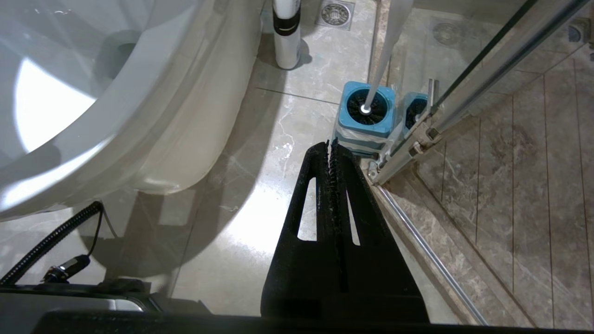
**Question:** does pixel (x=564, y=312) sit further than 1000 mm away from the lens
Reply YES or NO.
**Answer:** NO

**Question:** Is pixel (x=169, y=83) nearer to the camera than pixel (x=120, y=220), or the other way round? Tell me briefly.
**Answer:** I'd say pixel (x=169, y=83).

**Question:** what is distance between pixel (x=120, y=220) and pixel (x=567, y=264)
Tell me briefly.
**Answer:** I'd say 893 mm.

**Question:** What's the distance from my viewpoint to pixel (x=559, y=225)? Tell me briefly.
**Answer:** About 594 mm.

